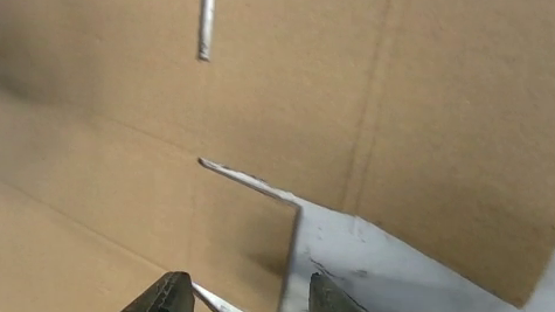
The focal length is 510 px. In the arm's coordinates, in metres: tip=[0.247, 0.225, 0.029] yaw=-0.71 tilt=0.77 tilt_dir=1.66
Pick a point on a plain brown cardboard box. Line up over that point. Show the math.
Plain brown cardboard box: pixel (434, 76)
Where the gripper would land: (279, 263)
Error right in the picture ≈ 0.044 m
Error up in the picture ≈ 0.060 m
Picture right, in the arm's axes = (cos(yaw), sin(yaw)) = (cos(-0.71), sin(-0.71)) = (0.758, -0.652)
Picture up, in the arm's axes = (-sin(yaw), cos(yaw)) = (0.652, 0.758)
Move = error right × picture right + error up × picture up = 0.044 × (0.758, -0.652) + 0.060 × (0.652, 0.758) = (0.072, 0.017) m
Goal = tip + move = (0.247, 0.225) + (0.072, 0.017) = (0.319, 0.242) m
Length of the move = √(0.072² + 0.017²) = 0.074 m
Already lined up (within 0.02 m)? 0.074 ≥ 0.02, so no
